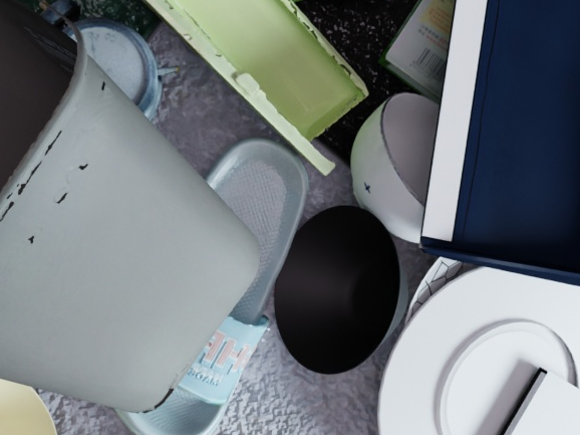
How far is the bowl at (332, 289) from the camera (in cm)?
68.6
